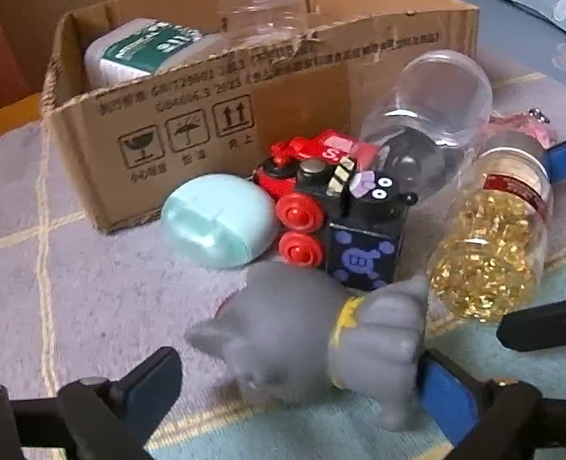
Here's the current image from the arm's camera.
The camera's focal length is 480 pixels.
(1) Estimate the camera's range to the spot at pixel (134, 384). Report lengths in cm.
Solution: 11.1 cm or so.
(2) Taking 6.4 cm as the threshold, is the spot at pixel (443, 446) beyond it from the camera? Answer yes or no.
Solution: yes
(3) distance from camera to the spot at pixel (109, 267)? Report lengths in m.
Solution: That's 0.227 m.
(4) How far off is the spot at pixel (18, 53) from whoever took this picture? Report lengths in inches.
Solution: Maybe 31.9 in.
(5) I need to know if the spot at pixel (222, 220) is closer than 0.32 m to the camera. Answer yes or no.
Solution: yes
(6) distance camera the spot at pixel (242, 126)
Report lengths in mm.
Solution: Approximately 241 mm.
